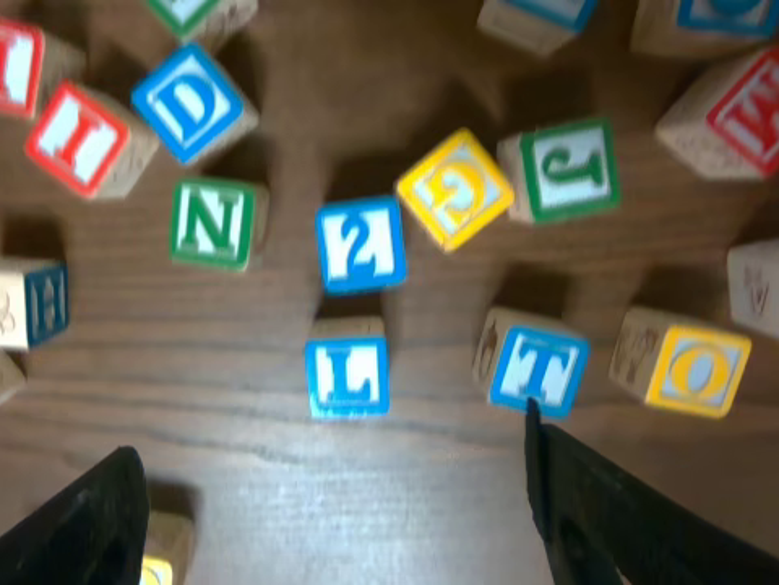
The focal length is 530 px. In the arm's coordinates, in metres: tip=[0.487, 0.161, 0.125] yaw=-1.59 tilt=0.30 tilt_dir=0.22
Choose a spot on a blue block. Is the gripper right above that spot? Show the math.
Blue block: at (348, 363)
Going straight down, the gripper lands at: (343, 348)
Offset right in the picture: about 0.002 m
Offset up in the picture: about -0.005 m
Picture right, in the arm's axes = (cos(yaw), sin(yaw)) = (cos(-1.59), sin(-1.59)) = (-0.019, -1.000)
Picture up, in the arm's axes = (-sin(yaw), cos(yaw)) = (1.000, -0.019)
Move = offset right * picture right + offset up * picture up = 0.002 * (-0.019, -1.000) + (-0.005) * (1.000, -0.019) = (-0.005, -0.002) m
Goal = tip + move = (0.487, 0.161) + (-0.005, -0.002) = (0.482, 0.159) m
Length of the move = sqrt((-0.005)^2 + (-0.002)^2) = 0.005 m
Lined up (within 0.02 m)? 0.005 < 0.02, so yes
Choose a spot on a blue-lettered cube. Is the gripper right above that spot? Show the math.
Blue-lettered cube: at (357, 225)
Going straight down, the gripper lands at: (343, 348)
Offset right in the picture: about 0.004 m
Offset up in the picture: about 0.045 m
Picture right, in the arm's axes = (cos(yaw), sin(yaw)) = (cos(-1.59), sin(-1.59)) = (-0.019, -1.000)
Picture up, in the arm's axes = (-sin(yaw), cos(yaw)) = (1.000, -0.019)
Move = offset right * picture right + offset up * picture up = 0.004 * (-0.019, -1.000) + 0.045 * (1.000, -0.019) = (0.045, -0.005) m
Goal = tip + move = (0.487, 0.161) + (0.045, -0.005) = (0.532, 0.156) m
Length of the move = sqrt(0.045^2 + (-0.005)^2) = 0.045 m
Lined up (within 0.02 m)? 0.045 >= 0.02, so no
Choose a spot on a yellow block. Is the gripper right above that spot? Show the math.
Yellow block: at (693, 343)
Going straight down, the gripper lands at: (343, 348)
Offset right in the picture: about 0.123 m
Offset up in the picture: about 0.005 m
Picture right, in the arm's axes = (cos(yaw), sin(yaw)) = (cos(-1.59), sin(-1.59)) = (-0.019, -1.000)
Picture up, in the arm's axes = (-sin(yaw), cos(yaw)) = (1.000, -0.019)
Move = offset right * picture right + offset up * picture up = 0.123 * (-0.019, -1.000) + 0.005 * (1.000, -0.019) = (0.003, -0.123) m
Goal = tip + move = (0.487, 0.161) + (0.003, -0.123) = (0.490, 0.038) m
Length of the move = sqrt(0.003^2 + (-0.123)^2) = 0.123 m
Lined up (within 0.02 m)? 0.123 >= 0.02, so no
